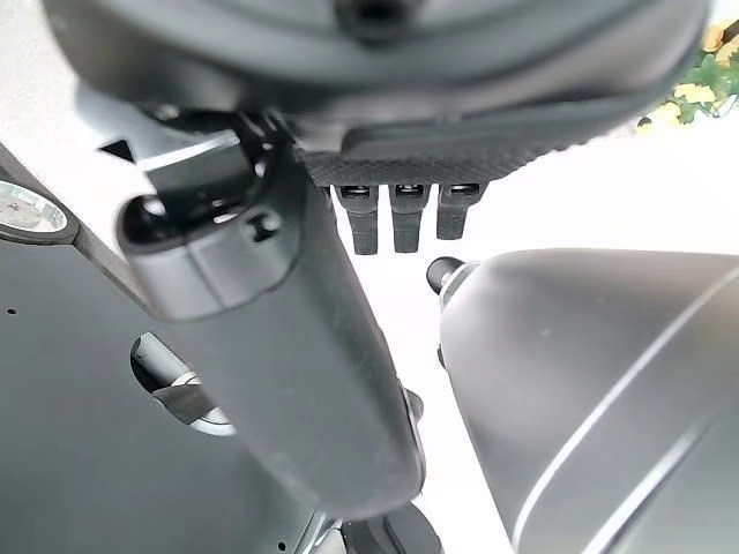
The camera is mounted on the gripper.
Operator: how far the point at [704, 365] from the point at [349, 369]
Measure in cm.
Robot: 7.5 centimeters
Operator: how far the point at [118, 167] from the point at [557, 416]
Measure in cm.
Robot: 73.3 centimeters
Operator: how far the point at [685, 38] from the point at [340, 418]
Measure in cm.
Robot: 10.5 centimeters
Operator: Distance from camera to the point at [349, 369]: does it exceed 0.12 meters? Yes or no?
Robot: No
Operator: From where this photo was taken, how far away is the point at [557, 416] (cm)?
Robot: 8.1 centimeters
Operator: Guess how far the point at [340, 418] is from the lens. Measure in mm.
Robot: 89 millimeters
